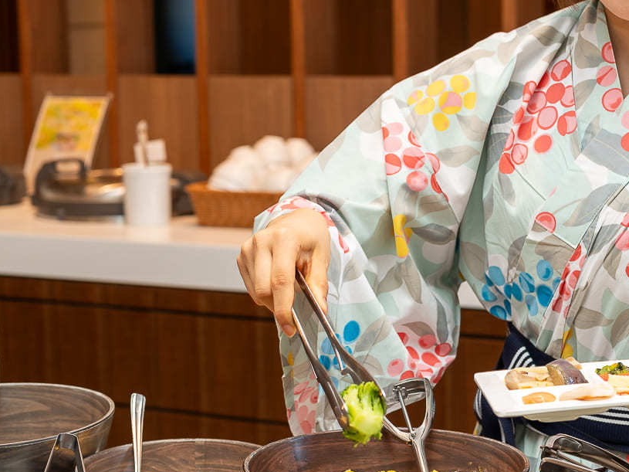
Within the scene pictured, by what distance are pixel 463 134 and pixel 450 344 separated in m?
0.27

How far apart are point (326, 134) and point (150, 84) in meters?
0.57

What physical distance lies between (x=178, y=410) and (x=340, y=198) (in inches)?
69.1

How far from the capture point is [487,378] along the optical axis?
1.14m

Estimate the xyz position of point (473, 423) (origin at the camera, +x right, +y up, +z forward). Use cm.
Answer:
(33, -39, 278)

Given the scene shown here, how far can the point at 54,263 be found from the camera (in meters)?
3.13

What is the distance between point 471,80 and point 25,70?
2.70 metres

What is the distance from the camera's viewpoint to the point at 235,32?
12.0 ft

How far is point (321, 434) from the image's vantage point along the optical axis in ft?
4.19

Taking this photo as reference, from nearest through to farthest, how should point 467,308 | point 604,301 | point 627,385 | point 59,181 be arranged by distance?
point 627,385 < point 604,301 < point 467,308 < point 59,181

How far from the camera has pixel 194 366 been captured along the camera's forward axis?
3.03 metres

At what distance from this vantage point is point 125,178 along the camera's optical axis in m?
3.22

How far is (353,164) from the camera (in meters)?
1.42

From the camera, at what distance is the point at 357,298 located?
142cm

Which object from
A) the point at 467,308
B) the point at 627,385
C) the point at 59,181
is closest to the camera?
the point at 627,385

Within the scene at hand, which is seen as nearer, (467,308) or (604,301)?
(604,301)

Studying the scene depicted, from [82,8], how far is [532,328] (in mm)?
6948

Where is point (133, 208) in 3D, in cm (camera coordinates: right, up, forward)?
(-45, 7, 323)

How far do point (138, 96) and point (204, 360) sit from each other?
1.02 m

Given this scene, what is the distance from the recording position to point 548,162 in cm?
132

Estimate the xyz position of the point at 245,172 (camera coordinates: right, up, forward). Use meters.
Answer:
(-0.16, 0.15, 3.14)

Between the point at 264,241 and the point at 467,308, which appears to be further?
the point at 467,308

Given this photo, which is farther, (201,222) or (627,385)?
(201,222)
